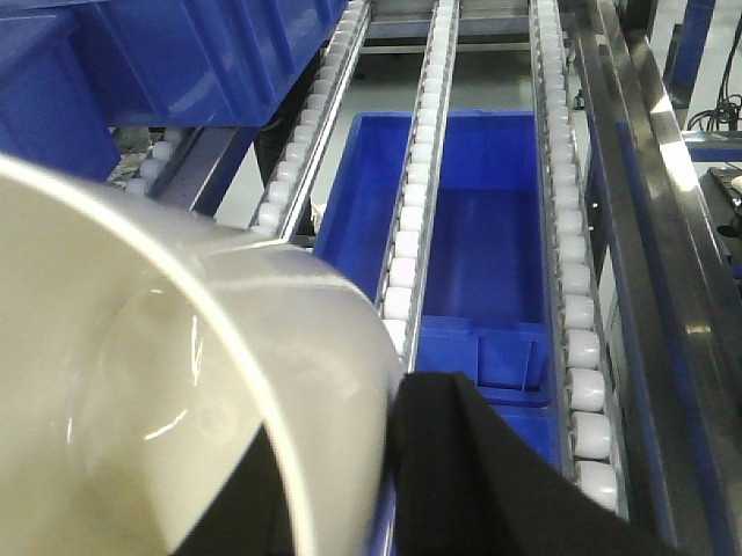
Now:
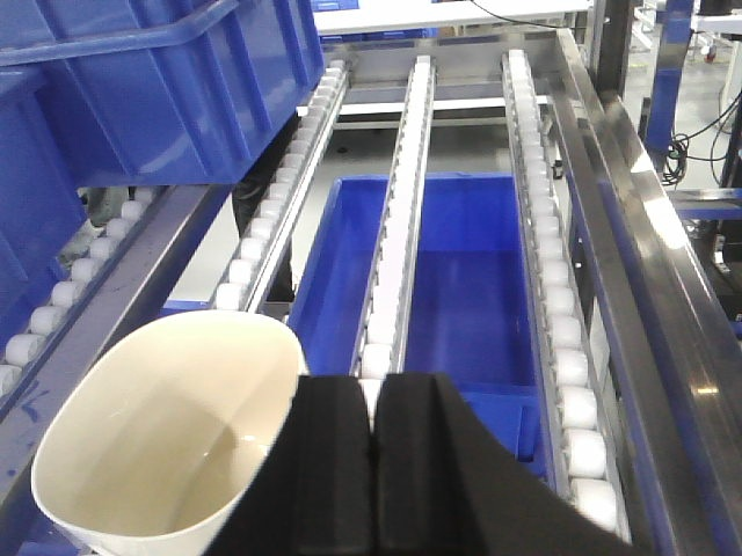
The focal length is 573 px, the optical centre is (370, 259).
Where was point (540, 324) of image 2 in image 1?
[552, 270]
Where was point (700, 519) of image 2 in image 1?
[686, 450]
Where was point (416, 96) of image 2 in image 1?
[440, 33]
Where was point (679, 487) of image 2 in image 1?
[669, 421]
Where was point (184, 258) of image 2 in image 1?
[215, 200]
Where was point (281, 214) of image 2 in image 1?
[305, 158]
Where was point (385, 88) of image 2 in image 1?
[408, 21]
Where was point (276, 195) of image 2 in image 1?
[300, 137]
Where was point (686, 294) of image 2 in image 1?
[694, 246]
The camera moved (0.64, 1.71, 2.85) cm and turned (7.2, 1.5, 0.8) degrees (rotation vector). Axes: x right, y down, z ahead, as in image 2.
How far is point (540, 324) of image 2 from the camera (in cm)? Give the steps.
In image 1: (552, 270)
Lens distortion: small
Without the rotation = (552, 270) rotated by (-7.2, -1.5, -0.8) degrees = (538, 340)
Shift in y = 340 - 324 = 16 px
Pixels from centre = 340 - 259 = 81 px
Depth = (focal length × move down - pixels from centre × move ahead) / shift = (573 × 1.71 - 81 × 2.85) / 16 = (979.83 - 230.85) / 16 = 748.98 / 16 = 46.8 cm
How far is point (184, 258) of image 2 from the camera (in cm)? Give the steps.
In image 1: (215, 200)
Lens distortion: small
Without the rotation = (215, 200) rotated by (-7.2, -1.5, -0.8) degrees = (199, 274)
Shift in y = 274 - 258 = 16 px
Pixels from centre = 274 - 259 = 15 px
Depth = (focal length × move down - pixels from centre × move ahead) / shift = (573 × 1.71 - 15 × 2.85) / 16 = (979.83 - 42.75) / 16 = 937.08 / 16 = 58.6 cm
